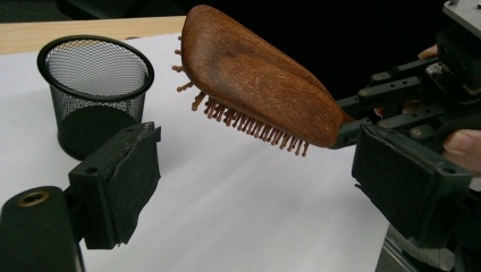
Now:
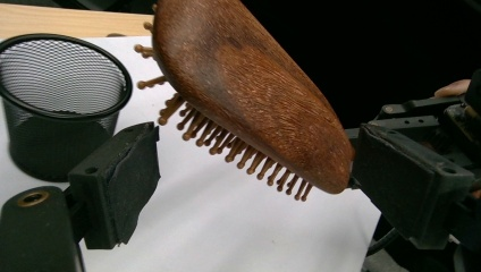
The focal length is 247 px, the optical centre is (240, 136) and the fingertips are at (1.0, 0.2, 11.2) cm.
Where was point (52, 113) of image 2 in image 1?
[90, 96]
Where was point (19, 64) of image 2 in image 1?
[65, 59]
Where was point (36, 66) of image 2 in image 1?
[77, 60]
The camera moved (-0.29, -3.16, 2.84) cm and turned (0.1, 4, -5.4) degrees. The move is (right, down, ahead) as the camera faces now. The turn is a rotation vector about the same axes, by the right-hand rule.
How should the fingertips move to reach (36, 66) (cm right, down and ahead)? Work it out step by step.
Match in image 1: (77, 60)
Lens distortion: small
Without the rotation = (77, 60) rotated by (-0.1, -4, 5.4) degrees = (60, 40)
Shift in y = 40 - 66 = -26 px
Pixels from centre = 40 - 136 = -96 px
Depth = (focal length * move down - pixels from centre * move ahead) / shift = (247 * (-3.16) - (-96) * 2.84) / (-26) = (-780.52 - (-272.64)) / (-26) = -507.88 / (-26) = 19.5 cm
Right of the camera: about -16.3 cm
Down from the camera: about -5.6 cm
Offset = (right, down, depth) - fingertips = (-16.3, -5.6, 19.5) - (1.0, 0.2, 11.2) = (-17.3, -5.8, 8.3) cm
Between the fingers? no
